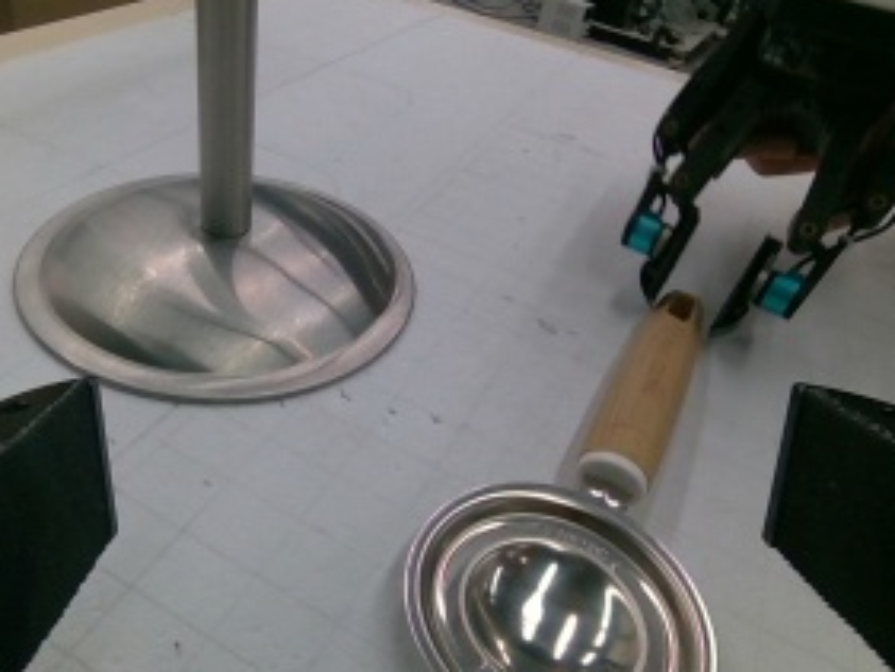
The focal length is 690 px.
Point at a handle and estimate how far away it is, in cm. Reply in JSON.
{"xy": [629, 434], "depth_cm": 21.2}
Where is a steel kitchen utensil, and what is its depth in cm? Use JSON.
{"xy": [558, 622], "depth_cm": 17.2}
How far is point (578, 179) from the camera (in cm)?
38.0
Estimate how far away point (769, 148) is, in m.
0.299
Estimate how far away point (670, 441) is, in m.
0.232
